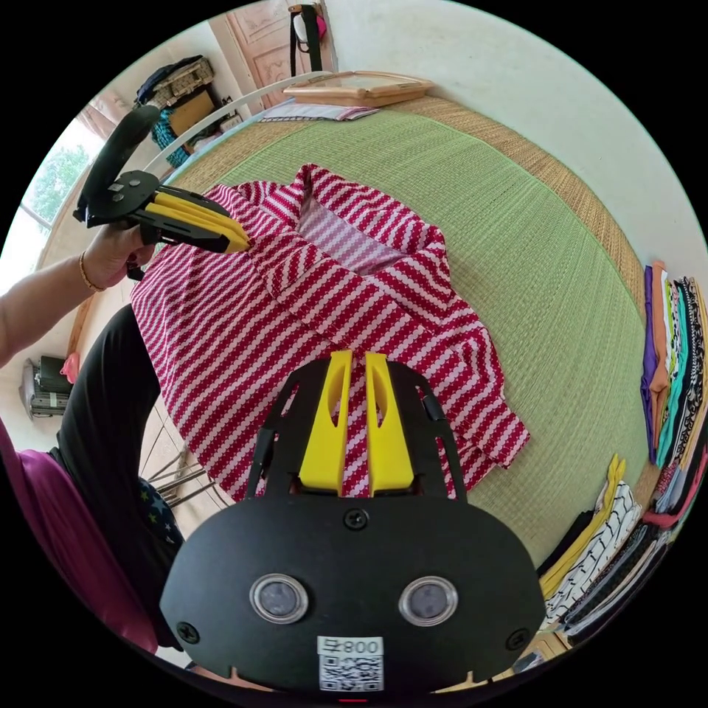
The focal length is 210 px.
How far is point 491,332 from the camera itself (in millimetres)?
217

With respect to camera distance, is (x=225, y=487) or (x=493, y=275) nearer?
(x=225, y=487)

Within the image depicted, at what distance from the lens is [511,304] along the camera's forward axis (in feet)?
0.72

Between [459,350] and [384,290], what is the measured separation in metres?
0.10

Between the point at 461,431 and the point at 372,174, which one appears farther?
the point at 372,174

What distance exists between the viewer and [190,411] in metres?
0.18

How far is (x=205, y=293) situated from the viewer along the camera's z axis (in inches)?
9.20

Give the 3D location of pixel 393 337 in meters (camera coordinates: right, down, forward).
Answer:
(0.037, -0.023, 0.209)

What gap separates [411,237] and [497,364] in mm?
179

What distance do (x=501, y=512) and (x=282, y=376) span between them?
0.32 m

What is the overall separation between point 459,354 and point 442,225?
0.19 metres

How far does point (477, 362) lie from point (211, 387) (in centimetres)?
29.9

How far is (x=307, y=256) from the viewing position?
8.79 inches

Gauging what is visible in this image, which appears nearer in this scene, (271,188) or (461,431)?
(461,431)

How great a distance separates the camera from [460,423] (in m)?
0.19

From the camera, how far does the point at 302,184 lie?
9.33 inches

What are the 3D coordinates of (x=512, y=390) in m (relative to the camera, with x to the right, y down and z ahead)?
(0.187, 0.037, 0.205)

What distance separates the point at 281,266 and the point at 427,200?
0.24 meters

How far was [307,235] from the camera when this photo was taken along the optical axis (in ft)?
0.84

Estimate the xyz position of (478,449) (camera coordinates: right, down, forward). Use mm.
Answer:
(137, 101, 196)

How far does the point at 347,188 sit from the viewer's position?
237 mm
